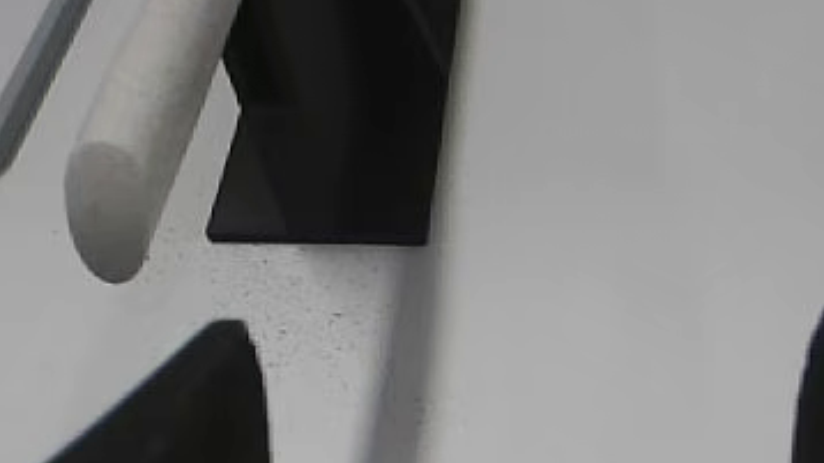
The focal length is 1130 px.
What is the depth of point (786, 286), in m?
0.383
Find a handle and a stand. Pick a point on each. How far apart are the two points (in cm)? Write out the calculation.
Handle: pixel (169, 47), depth ≈ 25.2 cm
Stand: pixel (344, 63), depth ≈ 39.0 cm
Gap in the image plane ≈ 1.7 cm
Depth gap = 39.0 − 25.2 = 13.8 cm
Straight-line distance = √(gap in the image plane² + depth gap²) = √(1.7² + 13.8²) = 13.9 cm
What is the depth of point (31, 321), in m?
0.385
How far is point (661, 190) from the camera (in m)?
0.410
